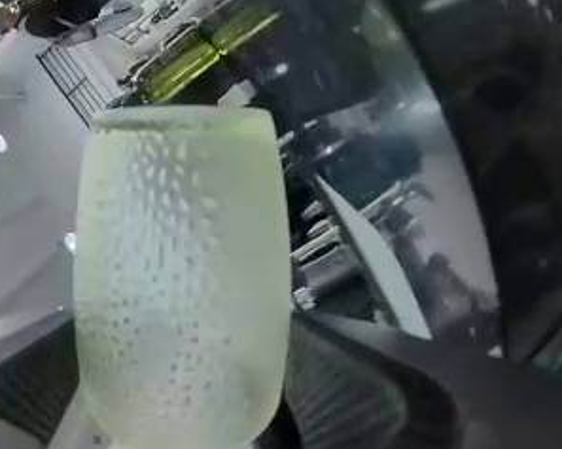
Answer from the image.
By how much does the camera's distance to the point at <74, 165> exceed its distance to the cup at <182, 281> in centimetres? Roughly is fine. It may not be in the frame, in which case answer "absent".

311 centimeters

